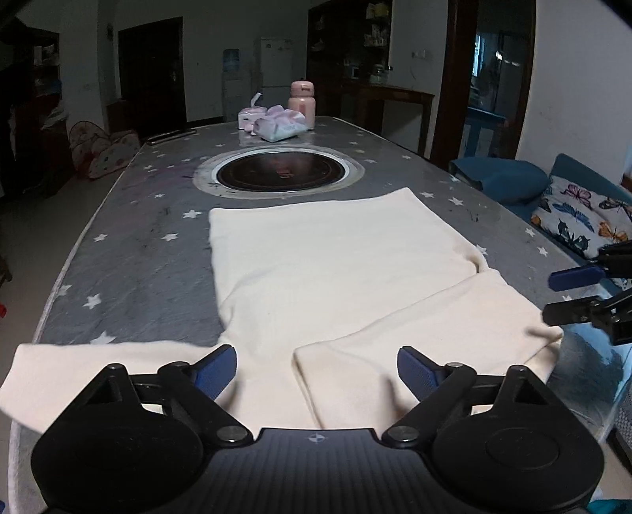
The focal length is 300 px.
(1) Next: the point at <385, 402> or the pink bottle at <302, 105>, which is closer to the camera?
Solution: point at <385, 402>
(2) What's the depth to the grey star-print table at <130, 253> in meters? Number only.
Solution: 0.296
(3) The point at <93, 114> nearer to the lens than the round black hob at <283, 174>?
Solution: No.
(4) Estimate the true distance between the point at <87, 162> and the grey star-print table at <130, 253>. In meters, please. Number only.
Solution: 3.530
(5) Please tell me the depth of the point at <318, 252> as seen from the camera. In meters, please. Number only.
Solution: 0.292
